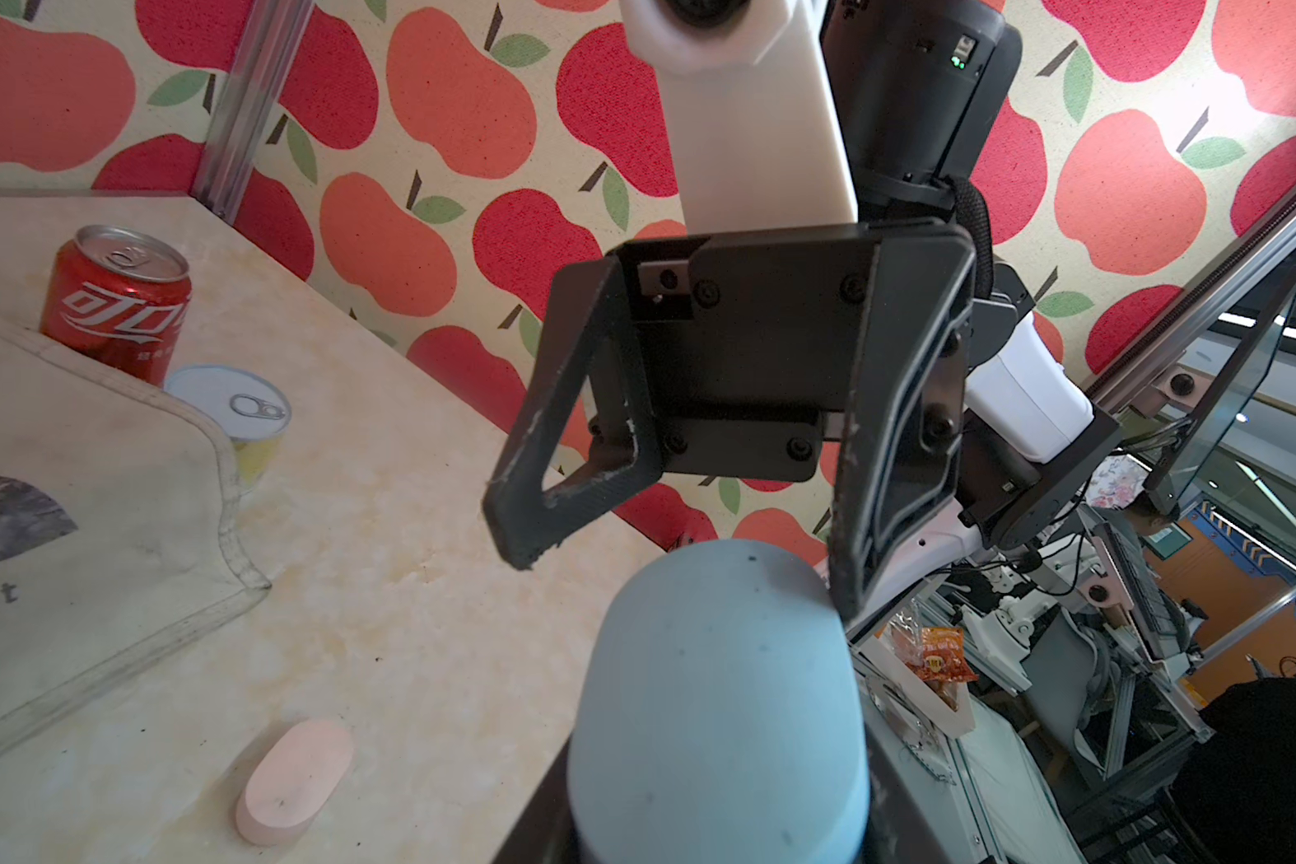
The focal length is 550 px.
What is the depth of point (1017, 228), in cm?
66.0
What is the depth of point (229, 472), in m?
0.368
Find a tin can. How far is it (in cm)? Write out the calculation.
Position in the image: (114, 309)
Edges: (96, 359), (137, 233)
Size in pixels = sqrt((137 - 96)^2 + (359 - 233)^2) = 133 px
Physical size ≈ 8.5 cm
Distance = focal length * physical size / size in pixels = 550 * 8.5 / 133 = 35.2 cm
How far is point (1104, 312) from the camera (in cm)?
68.3
